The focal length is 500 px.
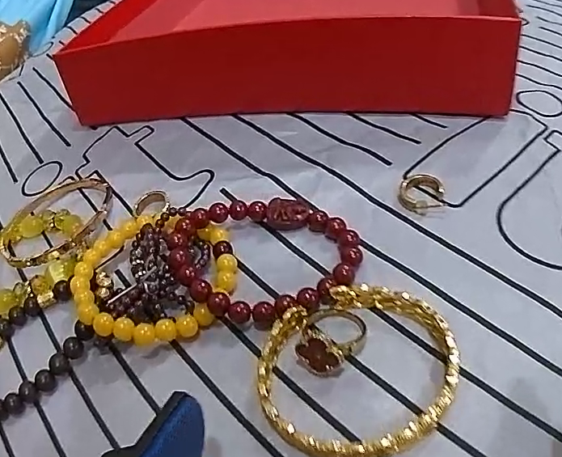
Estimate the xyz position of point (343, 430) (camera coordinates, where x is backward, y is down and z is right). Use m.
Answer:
(-0.132, 0.057, 0.016)

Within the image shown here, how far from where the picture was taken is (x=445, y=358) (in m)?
0.14

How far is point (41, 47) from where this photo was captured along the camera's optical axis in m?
0.43

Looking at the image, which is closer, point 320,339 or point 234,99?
point 320,339

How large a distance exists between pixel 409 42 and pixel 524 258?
0.344 feet

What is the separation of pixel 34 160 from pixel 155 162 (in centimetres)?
9.2

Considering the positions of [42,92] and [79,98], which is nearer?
[79,98]

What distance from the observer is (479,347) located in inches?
5.54

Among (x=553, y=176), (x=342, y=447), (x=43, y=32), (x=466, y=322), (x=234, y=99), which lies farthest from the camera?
(x=43, y=32)

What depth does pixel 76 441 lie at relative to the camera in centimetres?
14.5

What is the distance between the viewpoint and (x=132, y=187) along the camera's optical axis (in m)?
0.23

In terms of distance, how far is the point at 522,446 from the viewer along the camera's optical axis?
0.379ft

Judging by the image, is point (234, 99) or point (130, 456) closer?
point (130, 456)

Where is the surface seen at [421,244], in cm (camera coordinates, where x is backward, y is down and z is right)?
(-17.4, 0.6, 5.0)

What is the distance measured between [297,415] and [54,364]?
0.09 metres

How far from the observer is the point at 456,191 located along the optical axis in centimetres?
18.9

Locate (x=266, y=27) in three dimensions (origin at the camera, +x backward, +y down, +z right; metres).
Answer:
(-0.213, -0.089, -0.010)

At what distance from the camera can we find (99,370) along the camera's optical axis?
0.535ft

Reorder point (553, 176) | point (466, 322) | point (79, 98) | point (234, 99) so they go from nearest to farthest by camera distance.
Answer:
point (466, 322) → point (553, 176) → point (234, 99) → point (79, 98)

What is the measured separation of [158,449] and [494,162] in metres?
0.17

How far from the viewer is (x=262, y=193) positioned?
20.7 cm

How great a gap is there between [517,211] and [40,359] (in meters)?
0.19

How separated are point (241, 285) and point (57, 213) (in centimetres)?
10.7
